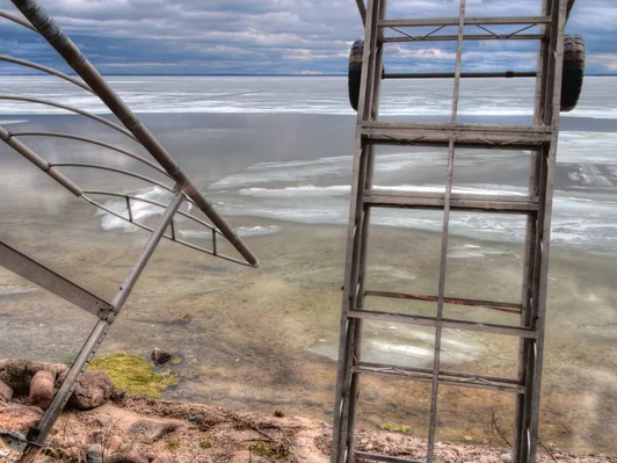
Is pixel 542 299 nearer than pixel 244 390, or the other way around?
pixel 542 299

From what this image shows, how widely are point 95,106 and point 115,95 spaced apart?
194ft

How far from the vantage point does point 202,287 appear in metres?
15.5

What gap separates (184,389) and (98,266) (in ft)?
22.2

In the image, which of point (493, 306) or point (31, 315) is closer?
point (493, 306)

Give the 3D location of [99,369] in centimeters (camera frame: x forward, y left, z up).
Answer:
(1094, 353, -233)

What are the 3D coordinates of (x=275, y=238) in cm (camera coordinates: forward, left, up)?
(1912, 97, -20)

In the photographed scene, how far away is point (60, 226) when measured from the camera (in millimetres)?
20522

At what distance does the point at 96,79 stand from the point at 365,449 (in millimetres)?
6341

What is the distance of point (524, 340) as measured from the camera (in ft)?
22.9

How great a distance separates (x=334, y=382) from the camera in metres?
11.4

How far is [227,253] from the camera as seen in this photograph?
18.2 metres

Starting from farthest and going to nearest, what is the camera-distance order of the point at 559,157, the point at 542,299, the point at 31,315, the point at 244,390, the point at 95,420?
the point at 559,157, the point at 31,315, the point at 244,390, the point at 95,420, the point at 542,299

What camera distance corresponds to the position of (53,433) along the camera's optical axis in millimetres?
8726

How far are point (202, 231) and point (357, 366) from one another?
14.2m

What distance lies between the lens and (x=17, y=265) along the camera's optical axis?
590cm

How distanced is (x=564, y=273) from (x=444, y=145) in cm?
1161

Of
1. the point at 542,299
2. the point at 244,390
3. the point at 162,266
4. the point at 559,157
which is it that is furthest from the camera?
the point at 559,157

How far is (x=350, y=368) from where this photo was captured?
6269 mm

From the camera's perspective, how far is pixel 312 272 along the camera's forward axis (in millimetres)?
16423

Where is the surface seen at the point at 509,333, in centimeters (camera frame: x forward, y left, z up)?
(559, -173, -88)

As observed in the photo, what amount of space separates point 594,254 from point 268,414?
11258 millimetres

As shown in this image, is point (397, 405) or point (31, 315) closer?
point (397, 405)
